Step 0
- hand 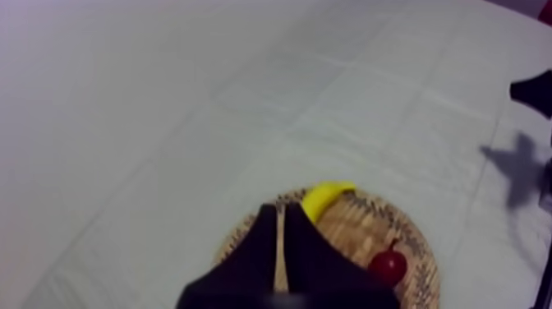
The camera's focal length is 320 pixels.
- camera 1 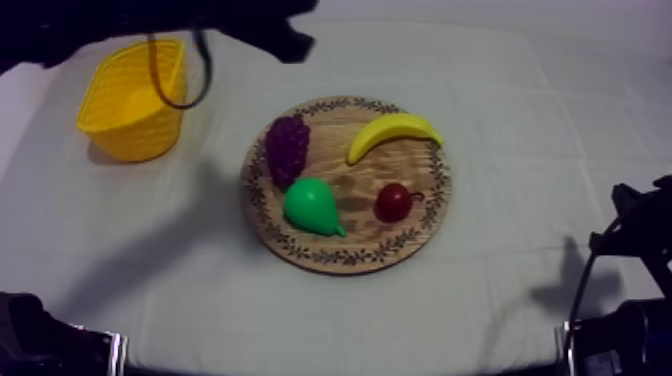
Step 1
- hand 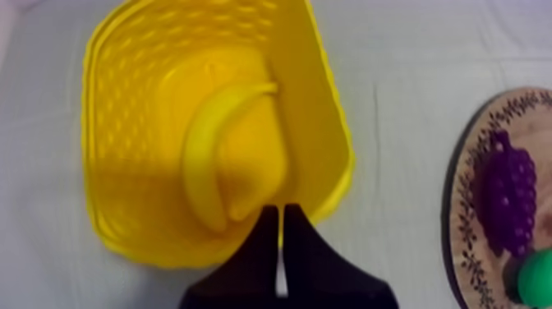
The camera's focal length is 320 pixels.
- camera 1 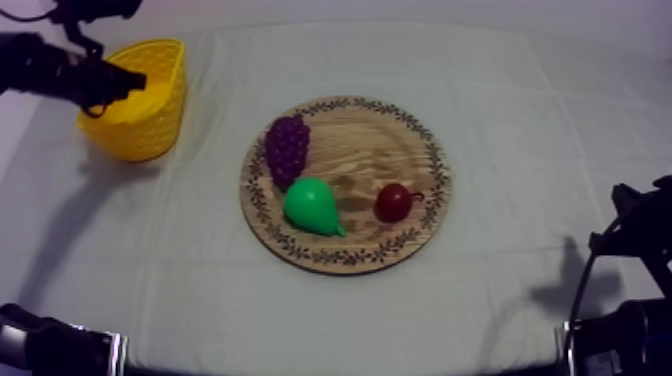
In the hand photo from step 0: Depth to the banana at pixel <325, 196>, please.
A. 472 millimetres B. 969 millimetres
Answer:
A
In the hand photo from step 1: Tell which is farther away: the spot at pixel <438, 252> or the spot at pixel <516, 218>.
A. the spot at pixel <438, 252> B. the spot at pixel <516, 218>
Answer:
A
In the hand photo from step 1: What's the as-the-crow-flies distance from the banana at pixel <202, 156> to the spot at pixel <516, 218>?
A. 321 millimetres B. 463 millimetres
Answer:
A
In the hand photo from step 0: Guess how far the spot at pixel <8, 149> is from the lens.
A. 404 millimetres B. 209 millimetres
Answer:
A
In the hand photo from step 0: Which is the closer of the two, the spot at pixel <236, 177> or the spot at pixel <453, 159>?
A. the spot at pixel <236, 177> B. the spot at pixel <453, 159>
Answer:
B
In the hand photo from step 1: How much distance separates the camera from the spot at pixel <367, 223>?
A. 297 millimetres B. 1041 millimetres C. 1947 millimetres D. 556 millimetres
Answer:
A
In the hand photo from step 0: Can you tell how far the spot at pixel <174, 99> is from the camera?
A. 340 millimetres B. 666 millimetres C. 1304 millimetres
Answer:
B
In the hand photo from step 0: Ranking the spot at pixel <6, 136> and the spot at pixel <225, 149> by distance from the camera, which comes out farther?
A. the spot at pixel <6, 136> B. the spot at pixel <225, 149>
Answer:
B
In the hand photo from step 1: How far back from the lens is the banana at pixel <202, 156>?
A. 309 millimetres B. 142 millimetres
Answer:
A
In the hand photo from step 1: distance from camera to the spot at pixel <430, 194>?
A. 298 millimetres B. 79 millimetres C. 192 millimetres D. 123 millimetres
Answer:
A
